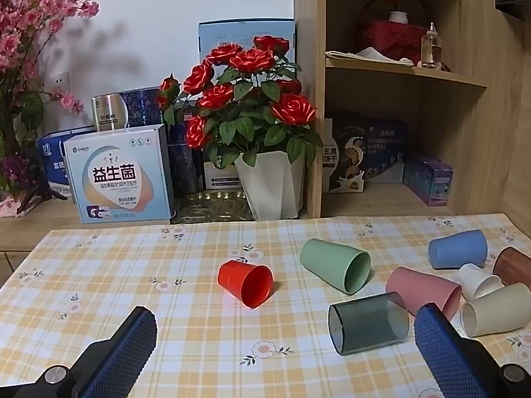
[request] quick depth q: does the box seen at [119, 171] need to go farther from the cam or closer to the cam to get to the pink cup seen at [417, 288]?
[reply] Closer
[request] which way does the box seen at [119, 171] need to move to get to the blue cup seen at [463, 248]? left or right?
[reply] Right
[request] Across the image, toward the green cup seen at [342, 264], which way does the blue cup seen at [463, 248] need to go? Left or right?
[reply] Left
